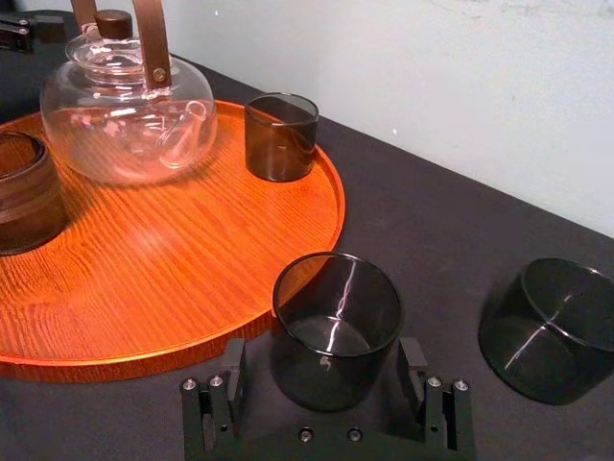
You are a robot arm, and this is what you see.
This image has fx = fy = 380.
sensor-to-tray located at (193, 270) distance	262 mm
the desk located at (422, 221) distance to camera	336 mm
viewer distance to the spot at pixel (280, 110)	361 mm
